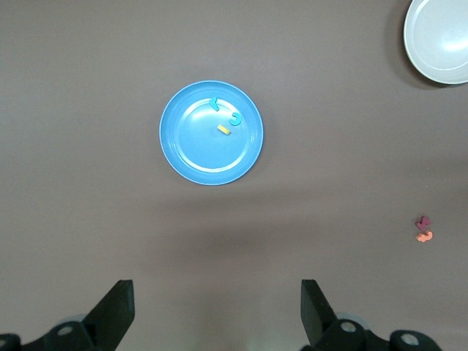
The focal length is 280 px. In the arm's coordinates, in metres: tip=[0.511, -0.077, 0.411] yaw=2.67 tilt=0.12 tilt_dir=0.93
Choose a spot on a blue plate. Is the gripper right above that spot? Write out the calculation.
Blue plate: pixel (210, 127)
Spot straight below the gripper: (235, 168)
Offset right in the image ~ -0.047 m
Offset up in the image ~ 0.079 m
Image right, in the arm's axes = (cos(yaw), sin(yaw)) = (cos(2.67), sin(2.67)) = (-0.891, 0.454)
Image up, in the arm's axes = (-sin(yaw), cos(yaw)) = (-0.454, -0.891)
Move = offset right * image right + offset up * image up = -0.047 * (-0.891, 0.454) + 0.079 * (-0.454, -0.891) = (0.006, -0.092) m
Target = tip + move = (0.511, -0.077) + (0.006, -0.092) = (0.517, -0.169) m
Length of the move = sqrt(0.006**2 + (-0.092)**2) = 0.092 m
Lined up (within 0.02 m)? 0.092 >= 0.02, so no
